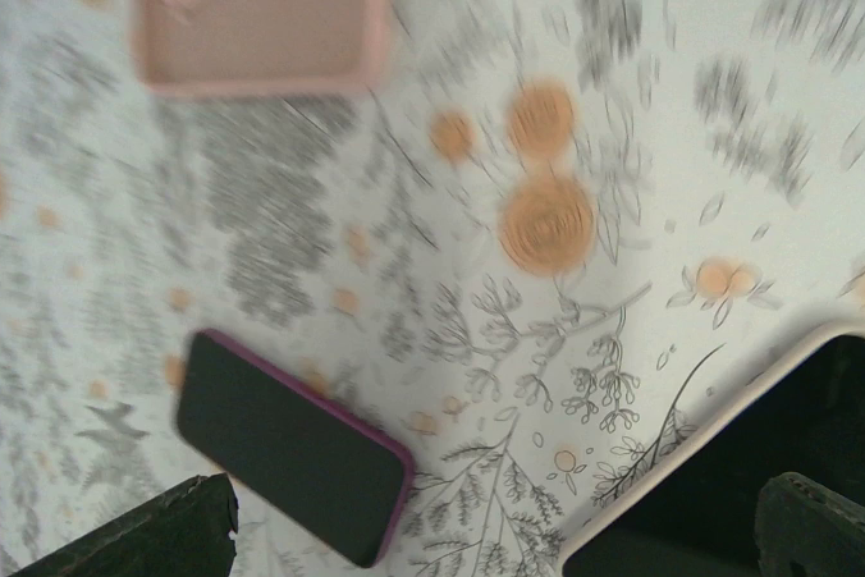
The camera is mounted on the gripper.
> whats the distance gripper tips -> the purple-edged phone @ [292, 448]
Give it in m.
0.214
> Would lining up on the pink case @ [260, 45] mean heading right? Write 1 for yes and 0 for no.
0
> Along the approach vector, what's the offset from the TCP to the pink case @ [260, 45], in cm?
21.5
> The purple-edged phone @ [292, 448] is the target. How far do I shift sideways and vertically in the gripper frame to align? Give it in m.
0.101 left, 0.113 down
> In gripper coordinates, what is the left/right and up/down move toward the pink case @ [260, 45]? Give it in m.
0.111 left, 0.073 up
